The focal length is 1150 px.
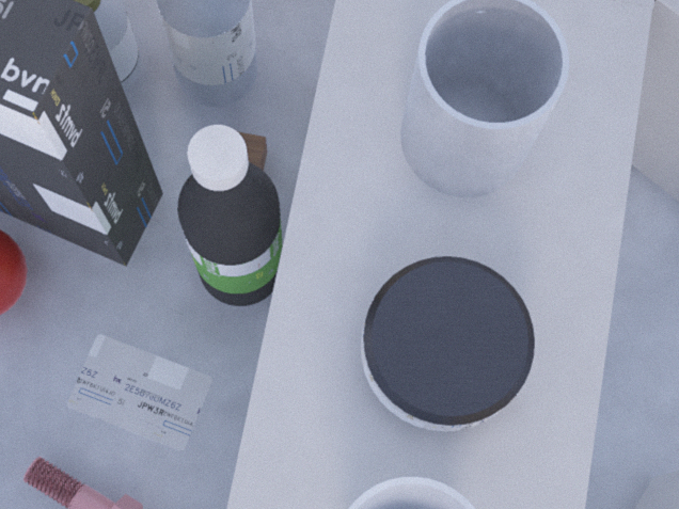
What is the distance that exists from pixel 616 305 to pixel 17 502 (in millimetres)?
430

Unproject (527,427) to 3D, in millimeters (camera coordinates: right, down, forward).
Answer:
(96, 88, 591)

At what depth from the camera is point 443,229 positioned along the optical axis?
0.617 metres

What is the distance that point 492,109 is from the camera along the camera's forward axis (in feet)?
2.071

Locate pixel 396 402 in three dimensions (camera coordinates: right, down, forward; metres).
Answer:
(0.028, 0.072, 0.560)

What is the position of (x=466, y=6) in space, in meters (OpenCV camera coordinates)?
(0.060, -0.117, 0.547)

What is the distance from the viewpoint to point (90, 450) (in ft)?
2.540

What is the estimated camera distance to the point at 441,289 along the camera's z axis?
0.572 metres

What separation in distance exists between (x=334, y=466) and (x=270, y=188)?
17.3 cm

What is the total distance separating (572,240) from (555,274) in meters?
0.021

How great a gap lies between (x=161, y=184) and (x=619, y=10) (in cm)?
34.4

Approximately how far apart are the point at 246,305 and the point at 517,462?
0.900 feet

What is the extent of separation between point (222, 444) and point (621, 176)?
0.325 m

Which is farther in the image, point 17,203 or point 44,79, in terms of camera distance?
point 17,203

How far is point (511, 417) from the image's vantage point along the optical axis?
23.32 inches

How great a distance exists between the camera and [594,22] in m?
0.651

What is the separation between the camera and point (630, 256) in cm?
82.0

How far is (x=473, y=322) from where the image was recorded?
22.39 inches

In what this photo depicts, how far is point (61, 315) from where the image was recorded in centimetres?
79.7
